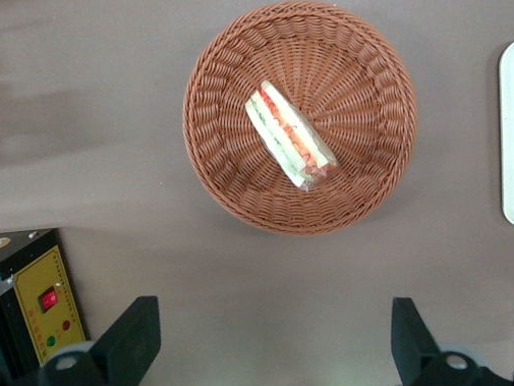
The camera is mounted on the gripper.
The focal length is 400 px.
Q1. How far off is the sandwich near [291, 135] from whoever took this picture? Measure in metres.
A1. 0.460 metres

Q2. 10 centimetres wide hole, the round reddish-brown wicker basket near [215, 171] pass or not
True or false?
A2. false

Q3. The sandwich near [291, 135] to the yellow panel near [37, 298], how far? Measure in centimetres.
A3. 41.3 centimetres

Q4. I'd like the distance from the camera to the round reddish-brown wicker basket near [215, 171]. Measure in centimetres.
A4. 52.4 centimetres

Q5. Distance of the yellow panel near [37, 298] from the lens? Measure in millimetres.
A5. 530 millimetres

